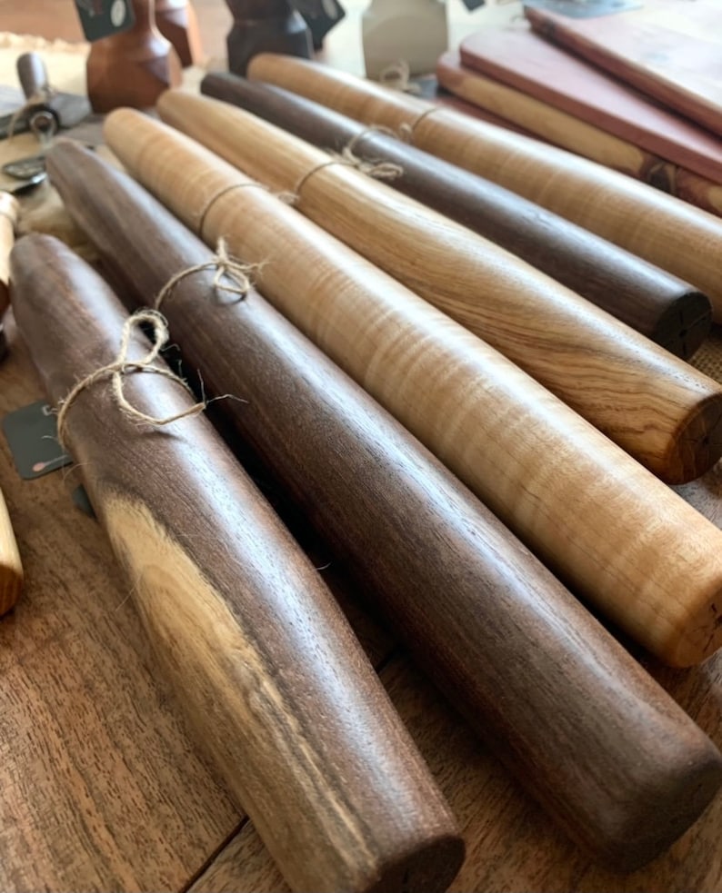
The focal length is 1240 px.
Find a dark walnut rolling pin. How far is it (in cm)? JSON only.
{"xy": [496, 217], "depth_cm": 77.7}
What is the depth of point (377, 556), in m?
0.584
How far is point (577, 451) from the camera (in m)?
0.594
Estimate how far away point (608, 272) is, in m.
0.713
